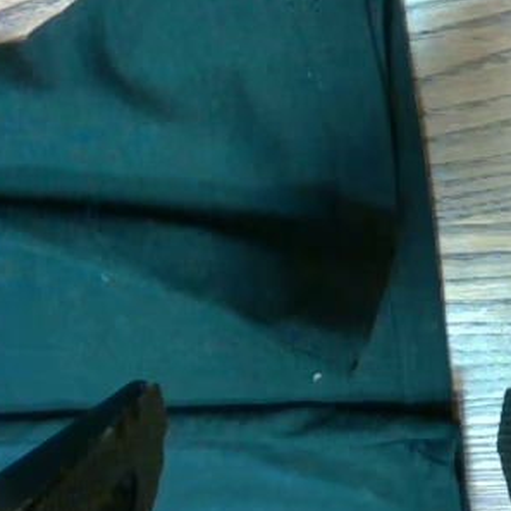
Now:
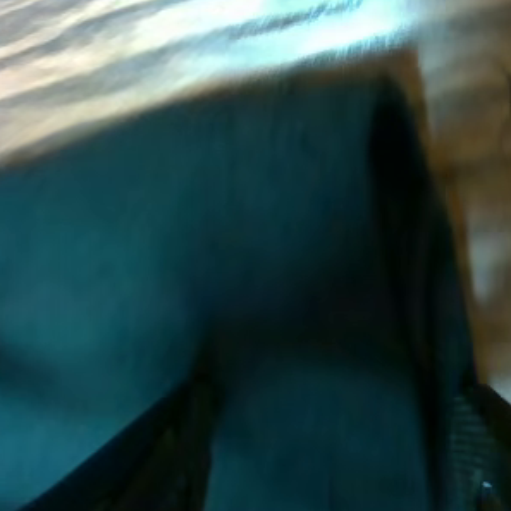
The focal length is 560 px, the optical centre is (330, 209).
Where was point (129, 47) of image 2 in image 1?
out of view
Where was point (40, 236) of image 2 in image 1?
[142, 21]
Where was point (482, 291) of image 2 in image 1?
[416, 52]
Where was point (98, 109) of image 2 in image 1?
out of view
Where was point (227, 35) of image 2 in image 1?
out of view
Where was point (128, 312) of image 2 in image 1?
[197, 70]
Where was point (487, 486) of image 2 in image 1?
on the gripper
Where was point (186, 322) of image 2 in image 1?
[235, 75]
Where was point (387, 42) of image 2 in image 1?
out of view
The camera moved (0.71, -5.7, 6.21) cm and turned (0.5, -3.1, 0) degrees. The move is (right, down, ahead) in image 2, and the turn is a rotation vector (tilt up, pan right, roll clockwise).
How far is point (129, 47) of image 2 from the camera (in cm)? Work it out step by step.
Same point in image 1: out of view, so can't triangulate
Depth ≈ 9.0 cm
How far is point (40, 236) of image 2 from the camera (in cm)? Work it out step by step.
Same point in image 1: (142, 21)
Lens distortion: small
With the camera's turn undone = (142, 21) rotated by (-0.5, 3.1, 0) degrees = (176, 29)
Shift in y = 29 − 236 = -207 px
Pixels from centre = 29 − 209 = -180 px
Depth = (focal length × move down − pixels from centre × move ahead) ÷ shift = (560 × (-5.7) − (-180) × 6.21) ÷ (-207) = (-3192 − (-1117.8)) ÷ (-207) = -2074.2 ÷ (-207) = 10.0 cm
